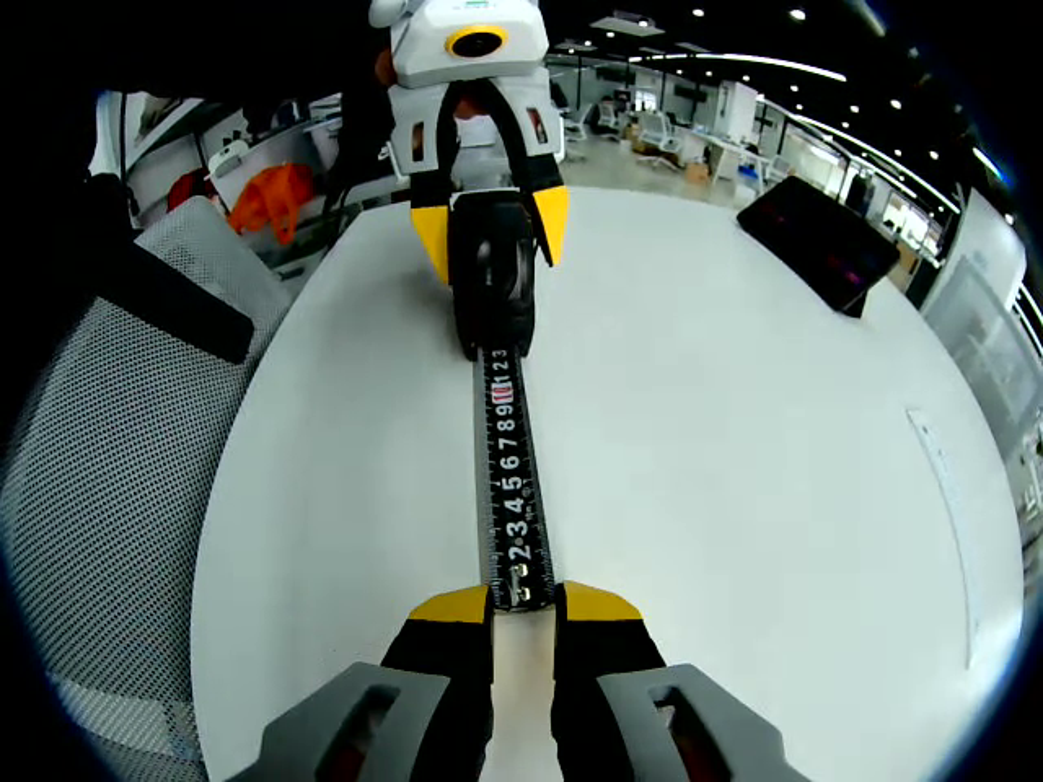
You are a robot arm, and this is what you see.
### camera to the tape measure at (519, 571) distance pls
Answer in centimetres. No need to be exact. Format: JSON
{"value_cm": 12}

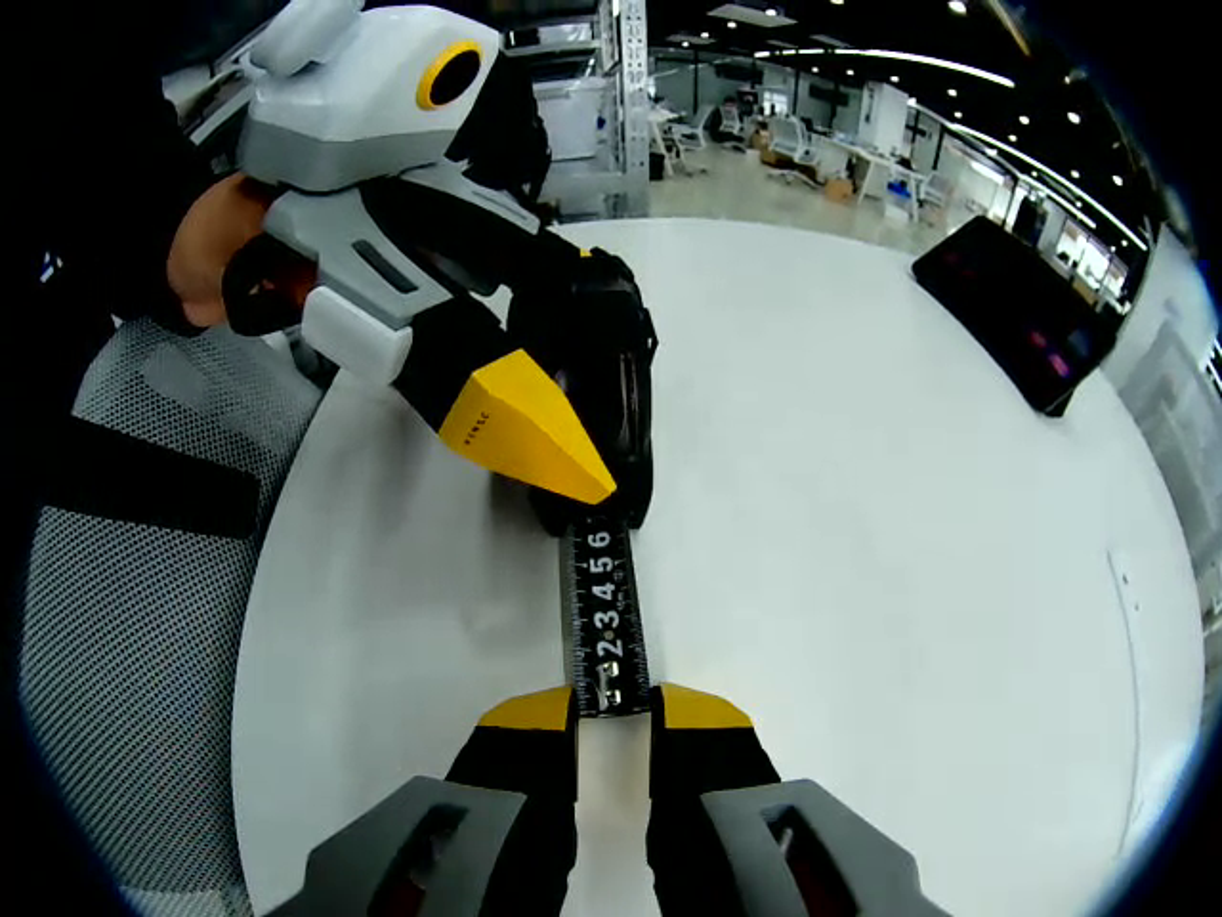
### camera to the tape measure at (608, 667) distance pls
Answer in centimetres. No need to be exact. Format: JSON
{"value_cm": 11}

